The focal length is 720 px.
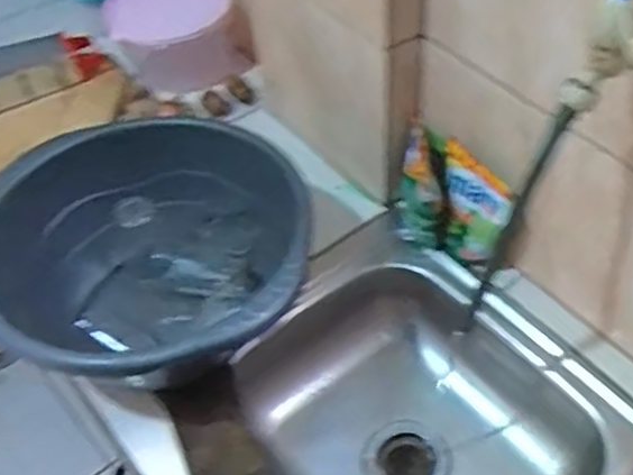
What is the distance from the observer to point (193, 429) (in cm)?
81.4

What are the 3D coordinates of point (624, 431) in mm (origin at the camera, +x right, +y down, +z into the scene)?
(345, 218, 766)

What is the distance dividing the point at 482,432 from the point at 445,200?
0.303m

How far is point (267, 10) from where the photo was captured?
1.113 meters

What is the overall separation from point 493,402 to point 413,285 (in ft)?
0.611

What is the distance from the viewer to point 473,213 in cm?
87.3

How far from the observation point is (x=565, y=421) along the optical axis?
0.856 m

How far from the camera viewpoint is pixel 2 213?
33.69 inches

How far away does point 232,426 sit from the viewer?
0.801 m

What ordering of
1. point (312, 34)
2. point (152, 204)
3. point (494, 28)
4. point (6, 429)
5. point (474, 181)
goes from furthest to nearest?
1. point (6, 429)
2. point (312, 34)
3. point (152, 204)
4. point (474, 181)
5. point (494, 28)

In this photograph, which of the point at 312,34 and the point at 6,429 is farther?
the point at 6,429

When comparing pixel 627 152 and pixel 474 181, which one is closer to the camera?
pixel 627 152

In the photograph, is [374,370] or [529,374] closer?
[529,374]

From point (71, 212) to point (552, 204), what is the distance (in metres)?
0.576

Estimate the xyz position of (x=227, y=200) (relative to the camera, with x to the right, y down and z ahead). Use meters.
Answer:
(-0.111, -0.047, 0.953)

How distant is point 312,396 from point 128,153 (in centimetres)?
37.9

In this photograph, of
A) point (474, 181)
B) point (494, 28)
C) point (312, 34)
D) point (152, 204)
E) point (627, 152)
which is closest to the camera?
point (627, 152)

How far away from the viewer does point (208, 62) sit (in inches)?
49.60

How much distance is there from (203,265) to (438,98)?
350 mm

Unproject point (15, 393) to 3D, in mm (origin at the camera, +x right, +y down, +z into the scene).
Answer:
(-718, 379, 1852)

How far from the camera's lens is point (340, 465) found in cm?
98.7

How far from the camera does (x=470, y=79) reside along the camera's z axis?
80.5cm

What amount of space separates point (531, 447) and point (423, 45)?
515mm
